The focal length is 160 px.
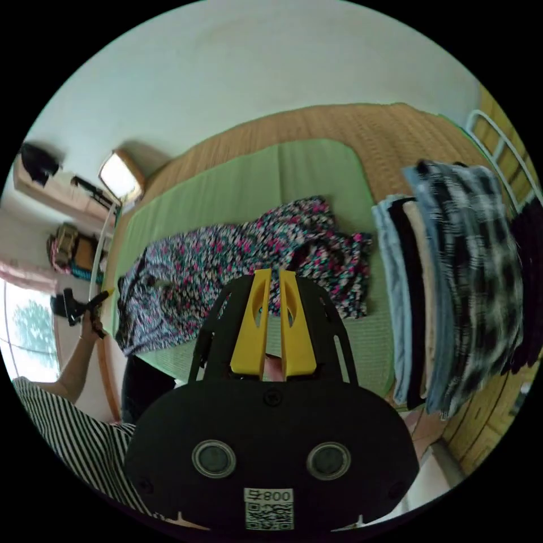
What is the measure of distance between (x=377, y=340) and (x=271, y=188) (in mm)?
361

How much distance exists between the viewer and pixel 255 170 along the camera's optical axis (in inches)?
13.88

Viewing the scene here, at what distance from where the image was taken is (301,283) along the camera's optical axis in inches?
4.00

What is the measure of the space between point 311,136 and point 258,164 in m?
0.169

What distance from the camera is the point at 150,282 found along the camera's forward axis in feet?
1.349

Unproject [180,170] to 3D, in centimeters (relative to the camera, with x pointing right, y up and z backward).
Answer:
(-37.4, 43.5, -49.5)

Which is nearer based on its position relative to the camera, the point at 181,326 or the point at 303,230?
the point at 303,230

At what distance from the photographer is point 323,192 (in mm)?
284

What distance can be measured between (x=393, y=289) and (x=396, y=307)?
0.028 m

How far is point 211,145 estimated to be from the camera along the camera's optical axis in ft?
1.505

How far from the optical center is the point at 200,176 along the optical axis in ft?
1.412

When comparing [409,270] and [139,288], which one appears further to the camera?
[139,288]

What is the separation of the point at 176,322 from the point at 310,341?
14.45 inches

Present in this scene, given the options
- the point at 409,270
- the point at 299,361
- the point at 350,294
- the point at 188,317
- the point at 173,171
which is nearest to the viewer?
the point at 299,361

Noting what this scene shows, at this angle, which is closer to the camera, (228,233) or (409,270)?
(409,270)

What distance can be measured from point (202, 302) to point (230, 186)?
0.986 feet

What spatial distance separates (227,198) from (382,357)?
0.462 meters

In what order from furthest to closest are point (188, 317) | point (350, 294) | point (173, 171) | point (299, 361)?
point (173, 171) → point (188, 317) → point (350, 294) → point (299, 361)

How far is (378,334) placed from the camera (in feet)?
0.681

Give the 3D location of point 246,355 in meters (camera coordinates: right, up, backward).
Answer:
(-0.011, -0.033, -0.064)

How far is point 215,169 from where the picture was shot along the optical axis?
1.342 ft

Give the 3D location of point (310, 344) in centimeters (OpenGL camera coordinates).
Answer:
(1.7, -3.0, -6.9)

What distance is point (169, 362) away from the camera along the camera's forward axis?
1.086ft
